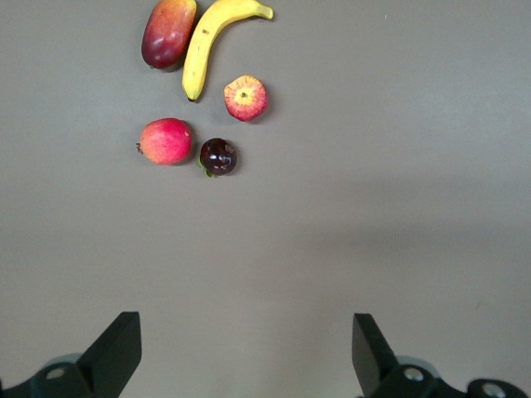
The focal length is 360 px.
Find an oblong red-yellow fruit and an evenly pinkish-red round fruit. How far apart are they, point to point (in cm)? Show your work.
Oblong red-yellow fruit: pixel (167, 33), depth ≈ 54.1 cm
Evenly pinkish-red round fruit: pixel (165, 139), depth ≈ 55.4 cm
Gap in the image plane ≈ 16.0 cm
Depth gap = 55.4 - 54.1 = 1.3 cm
Straight-line distance = √(gap in the image plane² + depth gap²) = √(16.0² + 1.3²) = 16.1 cm
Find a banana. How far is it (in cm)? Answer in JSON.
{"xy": [233, 7], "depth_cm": 55.2}
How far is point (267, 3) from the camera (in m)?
0.58
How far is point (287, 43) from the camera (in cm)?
58.9
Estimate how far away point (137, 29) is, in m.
0.59
